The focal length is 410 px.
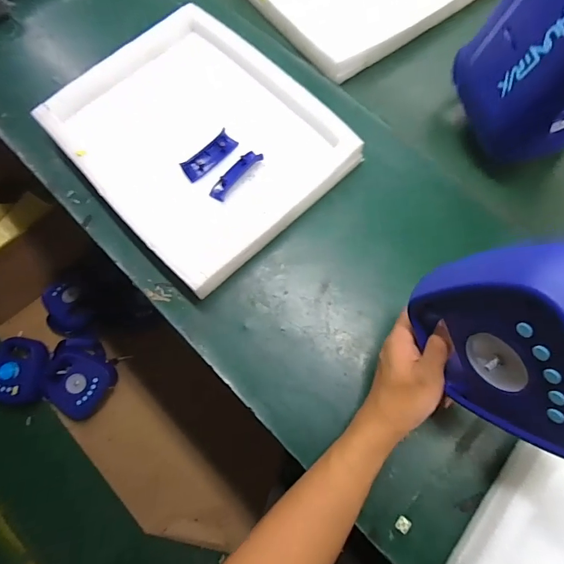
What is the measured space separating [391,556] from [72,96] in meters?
0.679

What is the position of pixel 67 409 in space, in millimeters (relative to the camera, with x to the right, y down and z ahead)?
(-580, 342, 1104)

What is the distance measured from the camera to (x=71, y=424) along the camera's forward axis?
1.108m

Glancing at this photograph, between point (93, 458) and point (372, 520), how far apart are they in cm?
92.2

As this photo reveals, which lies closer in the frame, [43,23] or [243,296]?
[243,296]

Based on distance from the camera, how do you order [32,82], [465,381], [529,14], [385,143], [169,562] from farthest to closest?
[169,562] > [32,82] > [385,143] > [529,14] > [465,381]

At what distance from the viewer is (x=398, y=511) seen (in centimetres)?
42.3

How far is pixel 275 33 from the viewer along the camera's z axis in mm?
640

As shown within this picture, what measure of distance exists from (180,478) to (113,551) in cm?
22.1

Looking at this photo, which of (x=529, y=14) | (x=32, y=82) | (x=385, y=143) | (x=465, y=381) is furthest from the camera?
(x=32, y=82)

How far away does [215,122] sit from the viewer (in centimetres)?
57.2

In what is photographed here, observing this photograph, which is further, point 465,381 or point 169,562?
point 169,562

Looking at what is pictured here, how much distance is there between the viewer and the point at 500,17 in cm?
44.9

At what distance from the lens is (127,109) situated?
0.578 metres

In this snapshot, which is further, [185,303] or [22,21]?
[22,21]

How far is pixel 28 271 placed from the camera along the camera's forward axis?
3.843 feet

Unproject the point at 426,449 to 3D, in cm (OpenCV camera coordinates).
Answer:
(15.6, 18.0, 44.2)

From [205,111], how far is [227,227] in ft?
0.671

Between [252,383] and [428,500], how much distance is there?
8.67 inches

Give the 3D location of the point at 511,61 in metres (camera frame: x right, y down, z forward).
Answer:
(0.253, -0.243, 0.440)

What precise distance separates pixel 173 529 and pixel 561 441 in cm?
103.4

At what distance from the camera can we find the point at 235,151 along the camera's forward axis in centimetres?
54.3

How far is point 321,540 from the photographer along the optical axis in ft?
1.154
